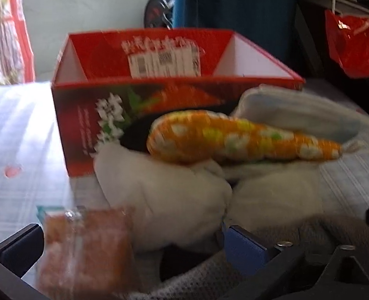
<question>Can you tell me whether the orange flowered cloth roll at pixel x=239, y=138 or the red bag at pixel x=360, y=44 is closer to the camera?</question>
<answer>The orange flowered cloth roll.</answer>
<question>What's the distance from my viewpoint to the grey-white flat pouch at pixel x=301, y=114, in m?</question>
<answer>Approximately 0.241 meters.</answer>
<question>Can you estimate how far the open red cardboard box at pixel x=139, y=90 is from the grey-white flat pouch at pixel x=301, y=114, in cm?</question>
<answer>Approximately 16.5 centimeters.</answer>
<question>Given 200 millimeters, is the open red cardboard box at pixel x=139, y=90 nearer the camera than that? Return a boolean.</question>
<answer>False</answer>
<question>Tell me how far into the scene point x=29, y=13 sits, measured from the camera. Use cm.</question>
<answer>Approximately 165.8 centimeters.</answer>
